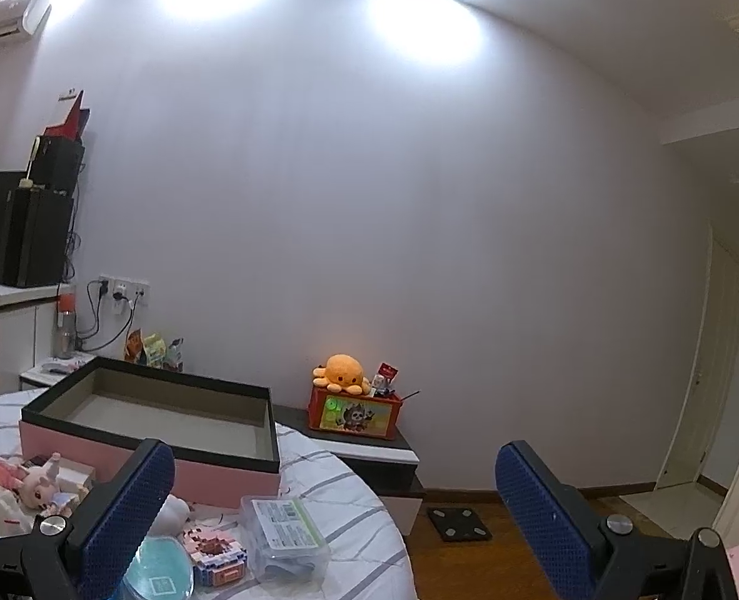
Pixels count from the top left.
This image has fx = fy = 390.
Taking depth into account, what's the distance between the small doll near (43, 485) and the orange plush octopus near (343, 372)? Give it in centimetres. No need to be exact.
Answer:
117 centimetres
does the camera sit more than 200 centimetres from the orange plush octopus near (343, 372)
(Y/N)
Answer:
N
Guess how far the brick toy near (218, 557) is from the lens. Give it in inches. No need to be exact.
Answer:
9 inches
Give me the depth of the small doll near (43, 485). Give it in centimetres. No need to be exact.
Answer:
20 centimetres
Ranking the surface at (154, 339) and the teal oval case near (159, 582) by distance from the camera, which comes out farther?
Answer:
the surface at (154, 339)
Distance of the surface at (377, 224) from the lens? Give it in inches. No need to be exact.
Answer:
61 inches
